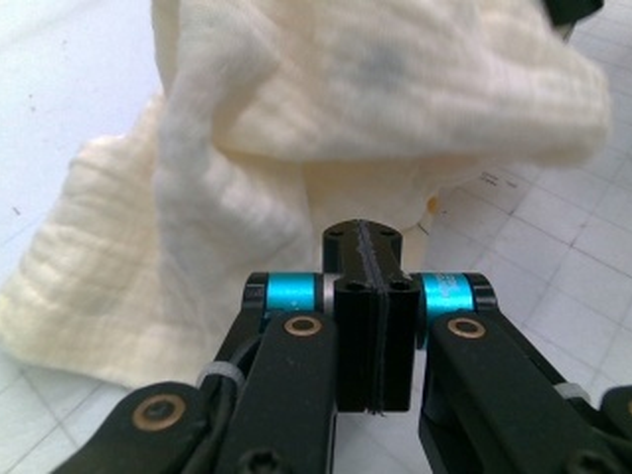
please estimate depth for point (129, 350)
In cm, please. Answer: 14.6 cm
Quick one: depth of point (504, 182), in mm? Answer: 177 mm
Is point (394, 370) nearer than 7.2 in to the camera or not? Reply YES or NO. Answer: YES
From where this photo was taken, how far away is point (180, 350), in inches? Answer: 5.5 in
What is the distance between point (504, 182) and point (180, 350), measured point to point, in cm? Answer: 14.1 cm
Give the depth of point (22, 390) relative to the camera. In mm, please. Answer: 140 mm
